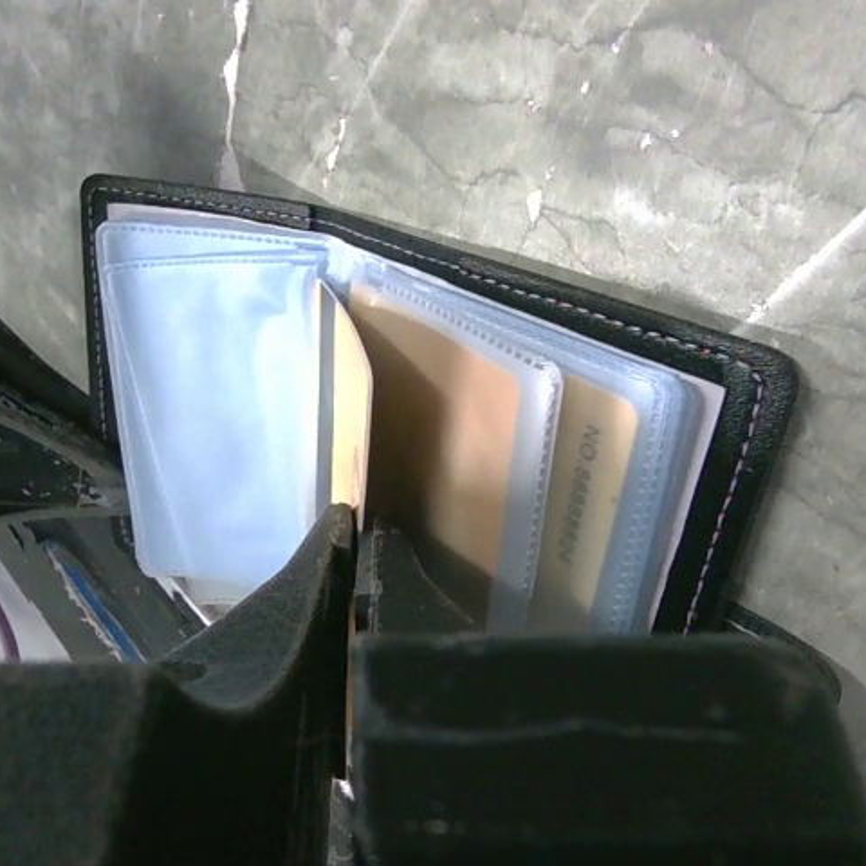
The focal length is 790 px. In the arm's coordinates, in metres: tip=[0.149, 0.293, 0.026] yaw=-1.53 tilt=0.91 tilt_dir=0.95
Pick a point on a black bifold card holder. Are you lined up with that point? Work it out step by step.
Black bifold card holder: at (538, 428)
Where the gripper would land if lowered straight down: (433, 497)
Gap right in the picture: about 0.030 m
Gap up in the picture: about 0.026 m
Picture right, in the arm's axes = (cos(yaw), sin(yaw)) = (cos(-1.53), sin(-1.53)) = (0.041, -0.999)
Picture up, in the arm's axes = (-sin(yaw), cos(yaw)) = (0.999, 0.041)
Move = gap right * picture right + gap up * picture up = 0.030 * (0.041, -0.999) + 0.026 * (0.999, 0.041) = (0.027, -0.029) m
New position = tip + move = (0.149, 0.293) + (0.027, -0.029) = (0.176, 0.264) m
Length of the move = sqrt(0.027^2 + (-0.029)^2) = 0.040 m
Lined up (within 0.02 m)? 0.040 >= 0.02, so no
